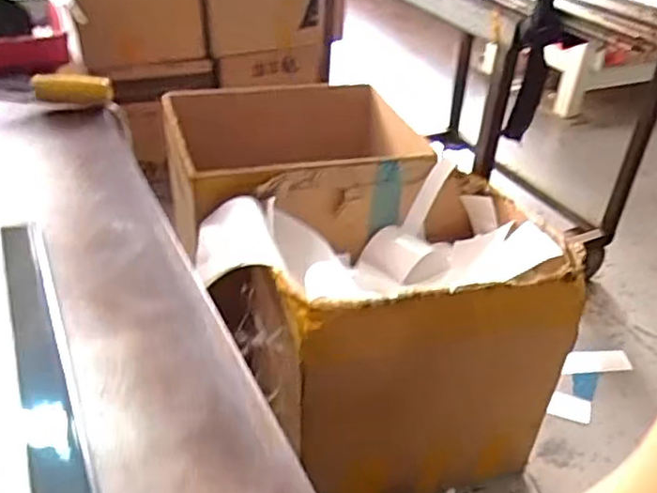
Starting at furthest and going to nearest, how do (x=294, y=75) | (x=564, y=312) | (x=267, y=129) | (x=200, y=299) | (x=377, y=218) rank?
(x=294, y=75) → (x=267, y=129) → (x=377, y=218) → (x=564, y=312) → (x=200, y=299)

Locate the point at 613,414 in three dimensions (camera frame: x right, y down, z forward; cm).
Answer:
(69.6, 41.0, 153.2)

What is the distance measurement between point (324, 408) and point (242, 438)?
57.6 cm

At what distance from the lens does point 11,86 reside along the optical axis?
974 millimetres

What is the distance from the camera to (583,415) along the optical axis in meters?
1.518

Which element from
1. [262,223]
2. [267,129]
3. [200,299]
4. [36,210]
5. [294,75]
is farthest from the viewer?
[294,75]

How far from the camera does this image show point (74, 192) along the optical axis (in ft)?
2.636

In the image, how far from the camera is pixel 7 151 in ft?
2.969

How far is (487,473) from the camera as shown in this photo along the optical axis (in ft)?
4.366

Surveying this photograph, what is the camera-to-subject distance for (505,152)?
2.859m

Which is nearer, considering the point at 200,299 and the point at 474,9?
the point at 200,299

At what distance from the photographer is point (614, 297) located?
74.04 inches

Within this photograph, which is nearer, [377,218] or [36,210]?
[36,210]

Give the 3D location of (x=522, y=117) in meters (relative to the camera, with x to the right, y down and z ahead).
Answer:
(0.416, -0.272, 1.380)

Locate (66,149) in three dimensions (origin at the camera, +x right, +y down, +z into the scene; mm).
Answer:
(-338, -124, 876)

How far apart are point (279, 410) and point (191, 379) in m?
0.600

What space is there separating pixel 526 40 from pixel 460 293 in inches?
21.85

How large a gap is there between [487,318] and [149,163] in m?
1.525

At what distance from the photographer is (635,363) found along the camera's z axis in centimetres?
168.4

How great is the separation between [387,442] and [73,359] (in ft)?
2.406

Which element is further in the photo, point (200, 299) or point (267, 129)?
point (267, 129)

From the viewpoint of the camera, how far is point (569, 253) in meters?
1.144

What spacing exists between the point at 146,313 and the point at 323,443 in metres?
0.587
